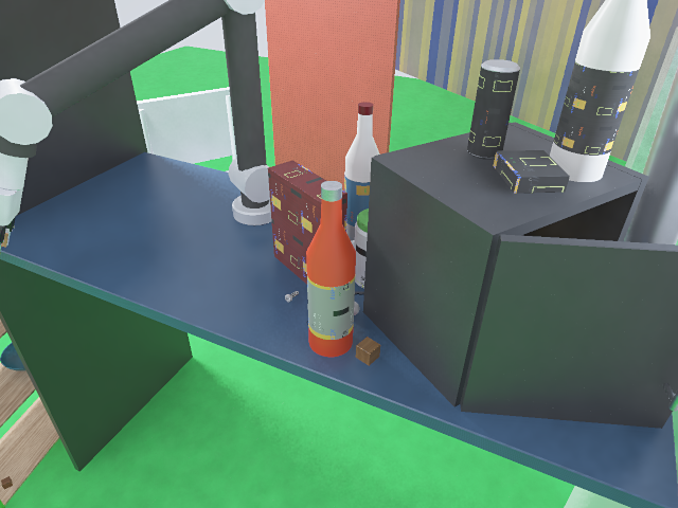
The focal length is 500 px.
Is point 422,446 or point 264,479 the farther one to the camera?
point 422,446

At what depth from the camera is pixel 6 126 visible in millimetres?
807

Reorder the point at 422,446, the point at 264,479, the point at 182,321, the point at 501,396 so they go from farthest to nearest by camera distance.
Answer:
1. the point at 422,446
2. the point at 264,479
3. the point at 182,321
4. the point at 501,396

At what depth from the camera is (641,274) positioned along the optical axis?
58.3 cm

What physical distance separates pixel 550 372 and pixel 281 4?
7.690ft

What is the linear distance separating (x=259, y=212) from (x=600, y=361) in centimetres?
76.6

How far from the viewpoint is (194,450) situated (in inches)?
66.63

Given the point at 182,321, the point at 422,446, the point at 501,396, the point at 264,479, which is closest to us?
the point at 501,396

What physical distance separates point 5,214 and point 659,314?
101.9 cm

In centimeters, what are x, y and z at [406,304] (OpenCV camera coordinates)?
(10.6, 8.0, 79.3)

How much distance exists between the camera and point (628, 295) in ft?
1.974

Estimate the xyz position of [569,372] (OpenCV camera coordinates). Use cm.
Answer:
(31.4, 16.1, 68.3)

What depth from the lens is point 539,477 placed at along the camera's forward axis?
162.7 centimetres

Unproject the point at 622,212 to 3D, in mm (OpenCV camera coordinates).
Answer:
(423, -62, 748)

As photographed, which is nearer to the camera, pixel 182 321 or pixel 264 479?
pixel 182 321

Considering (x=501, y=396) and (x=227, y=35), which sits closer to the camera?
(x=501, y=396)

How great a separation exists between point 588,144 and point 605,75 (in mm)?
89

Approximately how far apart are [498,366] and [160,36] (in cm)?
78.0

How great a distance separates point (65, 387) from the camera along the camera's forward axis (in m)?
1.477

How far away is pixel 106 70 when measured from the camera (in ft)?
2.819

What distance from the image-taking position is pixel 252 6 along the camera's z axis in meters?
0.929

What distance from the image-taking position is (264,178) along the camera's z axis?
112.8 cm

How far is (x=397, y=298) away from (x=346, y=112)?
6.530ft
